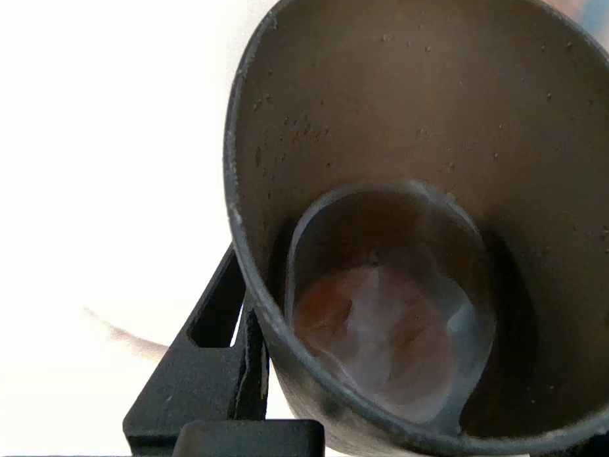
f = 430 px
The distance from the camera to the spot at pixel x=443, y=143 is 0.104 m.
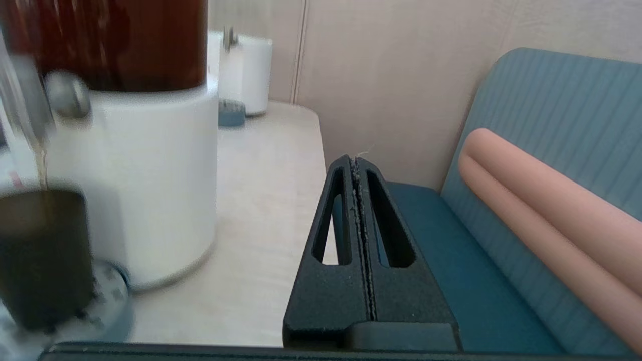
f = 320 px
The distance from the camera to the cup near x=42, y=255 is 0.244 m.
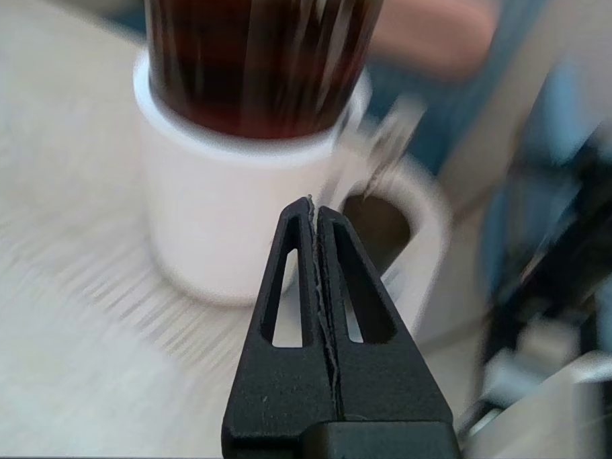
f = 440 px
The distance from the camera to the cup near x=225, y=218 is 0.395 m.
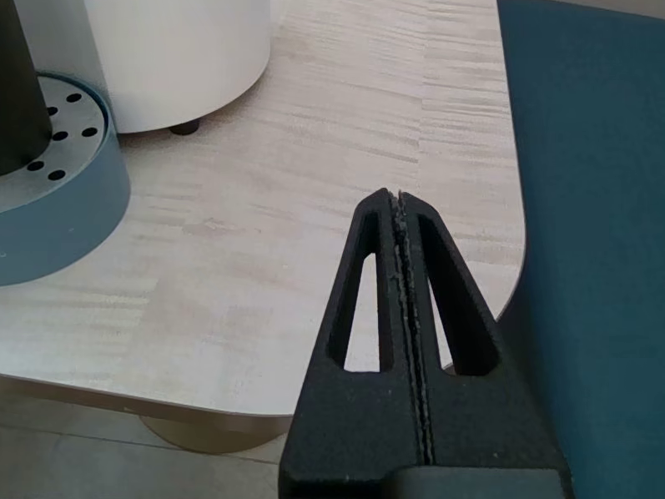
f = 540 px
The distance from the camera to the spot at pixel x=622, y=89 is 0.915 m.
